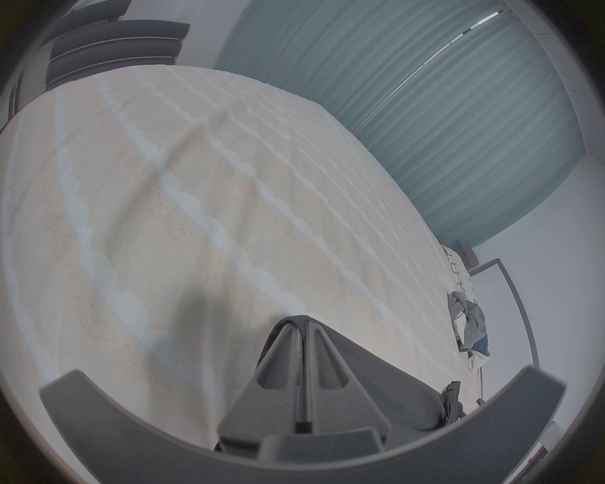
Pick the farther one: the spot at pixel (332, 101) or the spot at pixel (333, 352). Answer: The spot at pixel (332, 101).
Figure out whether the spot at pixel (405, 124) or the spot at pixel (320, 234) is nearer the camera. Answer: The spot at pixel (320, 234).
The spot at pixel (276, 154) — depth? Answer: 21.6 cm.
